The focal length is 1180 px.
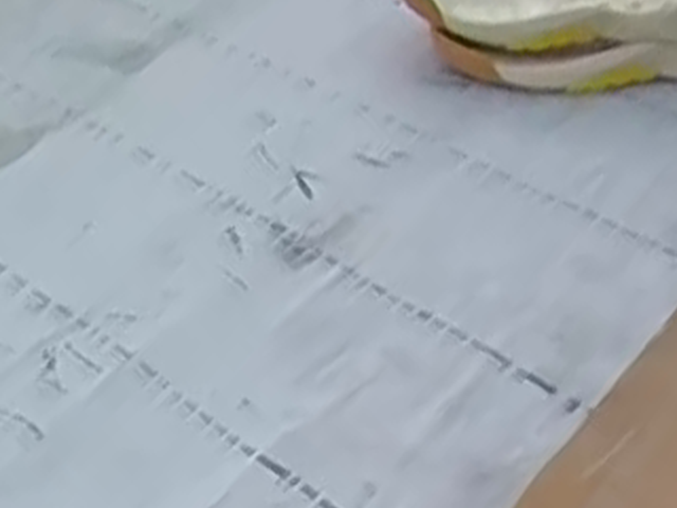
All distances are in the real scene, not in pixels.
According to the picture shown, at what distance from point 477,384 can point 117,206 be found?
292 millimetres

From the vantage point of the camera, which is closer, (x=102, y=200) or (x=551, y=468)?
(x=551, y=468)

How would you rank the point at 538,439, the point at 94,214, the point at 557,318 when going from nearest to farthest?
the point at 538,439, the point at 557,318, the point at 94,214

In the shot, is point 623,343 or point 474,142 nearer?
point 623,343

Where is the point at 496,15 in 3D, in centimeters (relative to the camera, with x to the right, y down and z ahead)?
(11.6, -17.3, 87.8)

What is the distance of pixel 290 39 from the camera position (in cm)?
92.2

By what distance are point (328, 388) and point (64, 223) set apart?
0.785 feet

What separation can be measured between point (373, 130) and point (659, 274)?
0.24m

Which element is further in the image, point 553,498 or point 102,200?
point 102,200

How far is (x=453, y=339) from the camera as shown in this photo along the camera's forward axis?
0.64 metres

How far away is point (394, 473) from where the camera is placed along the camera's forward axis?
1.860ft

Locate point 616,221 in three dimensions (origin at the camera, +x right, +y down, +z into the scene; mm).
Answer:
(171, -20, 719)

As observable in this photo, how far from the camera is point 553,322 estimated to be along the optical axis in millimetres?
636

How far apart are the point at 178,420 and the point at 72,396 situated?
64mm

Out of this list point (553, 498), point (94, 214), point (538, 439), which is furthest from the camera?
point (94, 214)

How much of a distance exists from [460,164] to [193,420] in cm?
27.0

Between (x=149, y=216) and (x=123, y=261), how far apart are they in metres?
0.05

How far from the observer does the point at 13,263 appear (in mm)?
741

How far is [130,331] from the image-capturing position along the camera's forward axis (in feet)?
2.23

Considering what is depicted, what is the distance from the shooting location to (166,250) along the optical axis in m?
0.73

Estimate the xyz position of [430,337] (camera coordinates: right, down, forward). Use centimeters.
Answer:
(5.1, 4.6, 64.8)

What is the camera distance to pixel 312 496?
56.4cm

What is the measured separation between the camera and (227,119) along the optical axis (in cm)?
84.8
